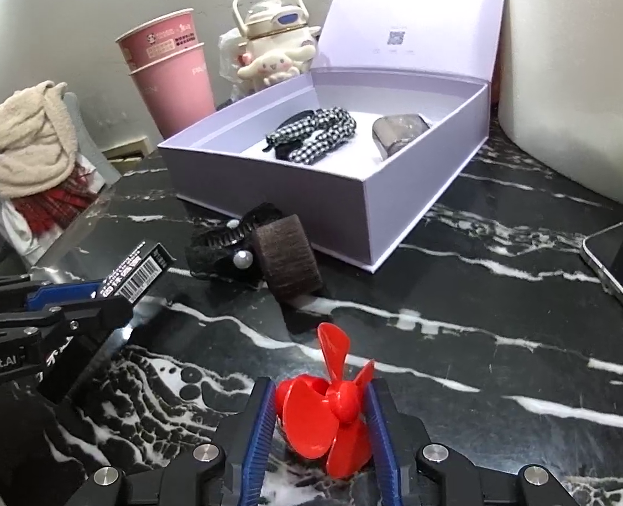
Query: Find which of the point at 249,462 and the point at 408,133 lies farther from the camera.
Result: The point at 408,133
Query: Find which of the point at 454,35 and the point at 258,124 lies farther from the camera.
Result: The point at 258,124
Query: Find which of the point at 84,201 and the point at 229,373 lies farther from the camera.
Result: The point at 84,201
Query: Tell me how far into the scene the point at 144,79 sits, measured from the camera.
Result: 284 millimeters
